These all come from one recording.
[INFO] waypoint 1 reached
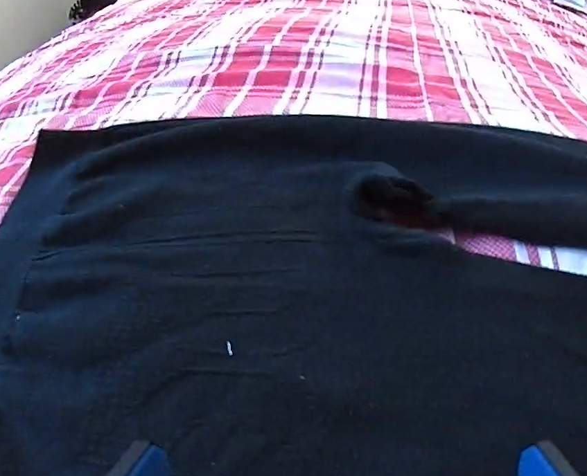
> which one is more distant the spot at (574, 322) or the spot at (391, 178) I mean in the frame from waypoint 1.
the spot at (391, 178)
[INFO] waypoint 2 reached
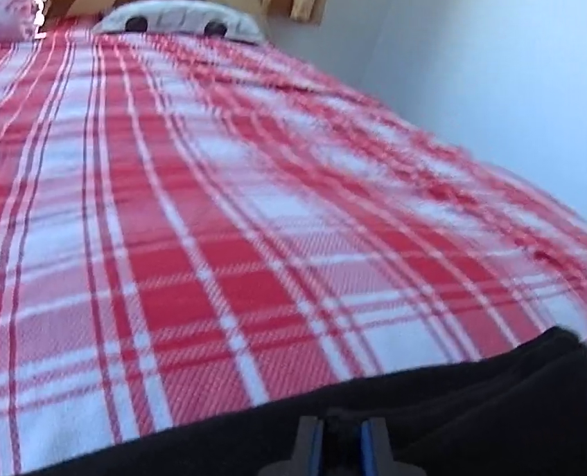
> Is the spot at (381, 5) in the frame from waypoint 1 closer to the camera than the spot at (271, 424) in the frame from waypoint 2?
no
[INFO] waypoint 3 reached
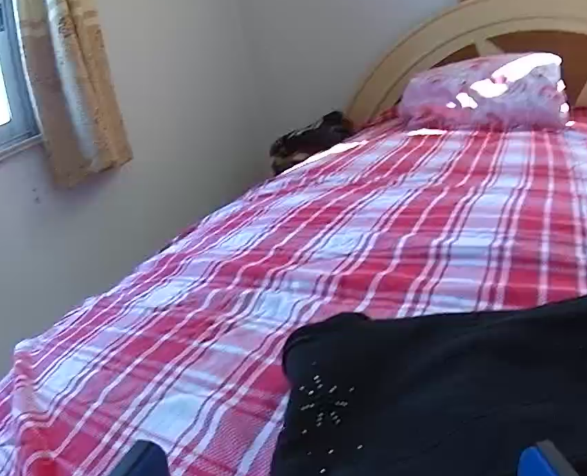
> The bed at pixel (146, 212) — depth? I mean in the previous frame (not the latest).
28.5 cm
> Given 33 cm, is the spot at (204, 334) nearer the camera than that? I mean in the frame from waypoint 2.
yes
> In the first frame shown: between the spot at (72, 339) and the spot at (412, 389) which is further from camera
the spot at (72, 339)
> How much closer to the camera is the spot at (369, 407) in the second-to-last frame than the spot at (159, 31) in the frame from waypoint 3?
136.1 cm
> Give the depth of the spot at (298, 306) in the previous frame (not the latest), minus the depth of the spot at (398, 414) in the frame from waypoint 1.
7.1 cm
